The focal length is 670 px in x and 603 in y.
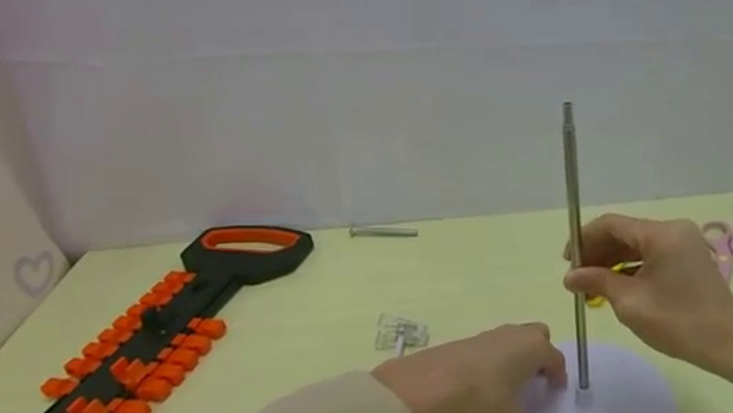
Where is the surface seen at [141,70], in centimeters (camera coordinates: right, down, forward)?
(-20.5, -14.3, 68.0)

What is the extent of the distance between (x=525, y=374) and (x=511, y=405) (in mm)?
22

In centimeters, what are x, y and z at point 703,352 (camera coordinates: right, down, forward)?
(17.5, 8.6, 32.7)

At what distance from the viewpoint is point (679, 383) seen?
1.524 ft

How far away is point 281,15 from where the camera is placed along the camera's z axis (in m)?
0.633

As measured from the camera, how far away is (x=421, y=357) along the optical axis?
0.390m

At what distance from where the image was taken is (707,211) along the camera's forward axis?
2.060ft

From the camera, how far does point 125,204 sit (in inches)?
29.73

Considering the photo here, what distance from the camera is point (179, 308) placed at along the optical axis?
655 mm

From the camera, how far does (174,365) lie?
0.593 metres

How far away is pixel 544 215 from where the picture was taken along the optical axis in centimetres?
69.5

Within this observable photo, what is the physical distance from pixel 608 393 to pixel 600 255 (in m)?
0.147

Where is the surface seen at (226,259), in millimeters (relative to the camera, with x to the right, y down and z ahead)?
(-134, 57, 715)

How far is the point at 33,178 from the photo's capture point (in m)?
0.753
